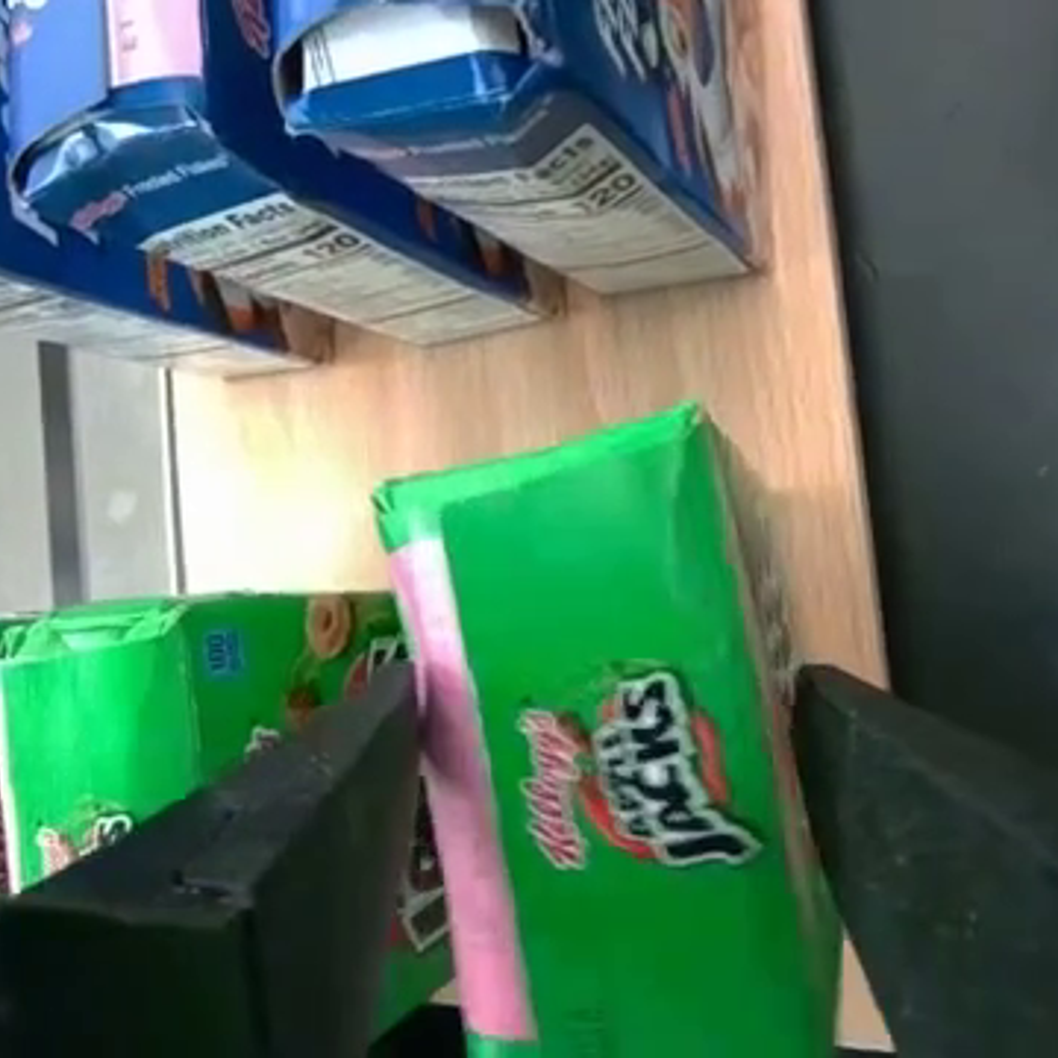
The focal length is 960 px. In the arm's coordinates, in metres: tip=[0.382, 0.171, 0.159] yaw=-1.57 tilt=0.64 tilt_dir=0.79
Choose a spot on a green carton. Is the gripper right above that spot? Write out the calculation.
Green carton: pixel (603, 739)
Where the gripper would land: (610, 703)
Error right in the picture ≈ 0.004 m
Error up in the picture ≈ -0.003 m
Picture right, in the arm's axes = (cos(yaw), sin(yaw)) = (cos(-1.57), sin(-1.57)) = (0.001, -1.000)
Picture up, in the arm's axes = (-sin(yaw), cos(yaw)) = (1.000, 0.001)
Move = error right * picture right + error up * picture up = 0.004 * (0.001, -1.000) + (-0.003) * (1.000, 0.001) = (-0.003, -0.004) m
New position = tip + move = (0.382, 0.171) + (-0.003, -0.004) = (0.379, 0.167) m
Distance to move = sqrt((-0.003)^2 + (-0.004)^2) = 0.005 m
Lined up (within 0.02 m)? 0.005 < 0.02, so yes
